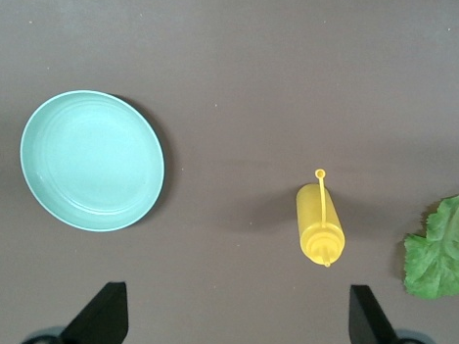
[INFO] the mint-green plate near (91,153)/the yellow squeeze bottle closer to jaws: the yellow squeeze bottle
